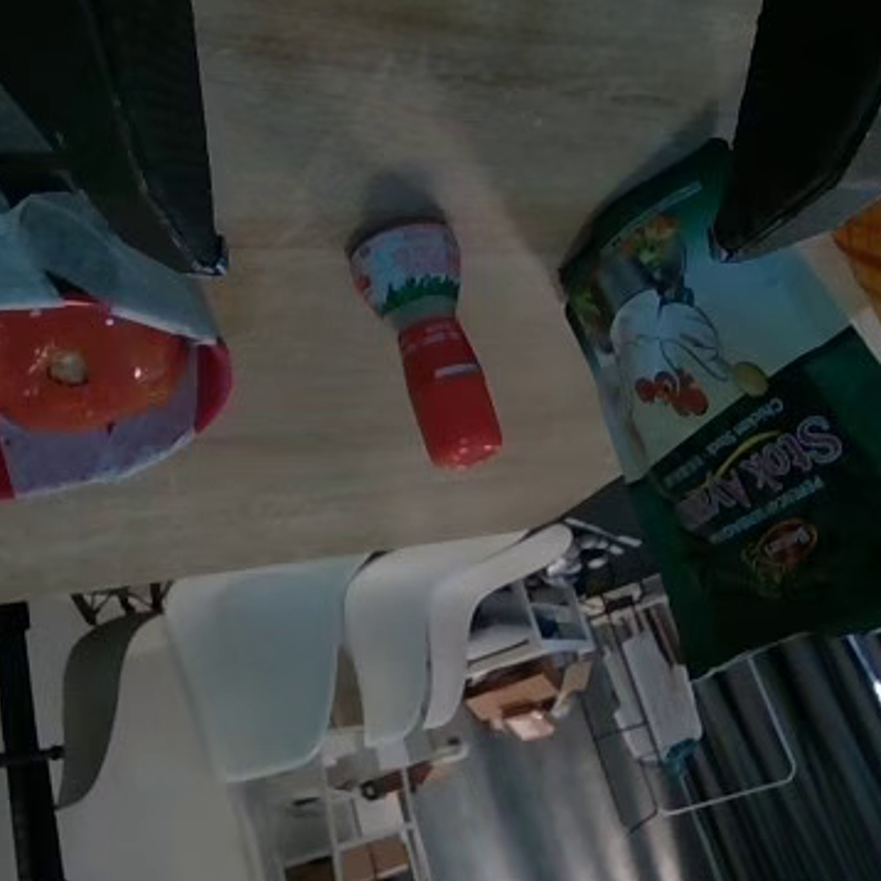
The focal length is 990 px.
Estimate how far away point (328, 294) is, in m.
0.40
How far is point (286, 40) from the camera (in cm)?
26.8
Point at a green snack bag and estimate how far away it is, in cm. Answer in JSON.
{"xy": [803, 495], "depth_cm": 35.4}
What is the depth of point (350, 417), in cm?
52.7
